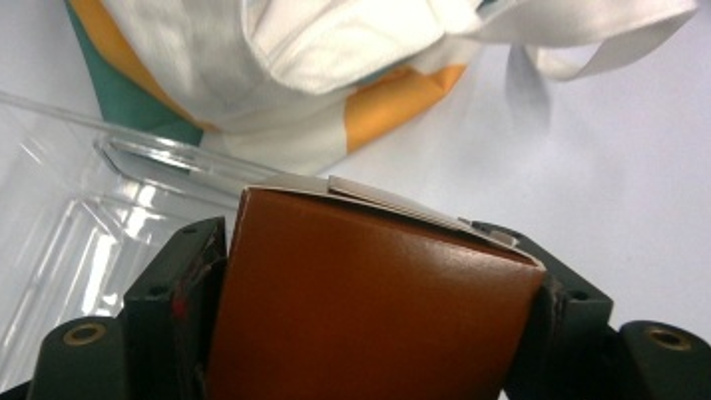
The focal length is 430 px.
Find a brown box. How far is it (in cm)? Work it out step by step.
Pixel: (379, 297)
Edge pixels: (220, 318), (502, 378)
Size in the image = √((502 - 220)² + (378 - 318)²) = 288 px
True size ≈ 5.3 cm
Distance = focal length · true size / size in the image = 430 · 5.3 / 288 = 7.9 cm
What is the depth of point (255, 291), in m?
0.077
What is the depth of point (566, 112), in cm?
23.8
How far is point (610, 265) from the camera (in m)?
0.215
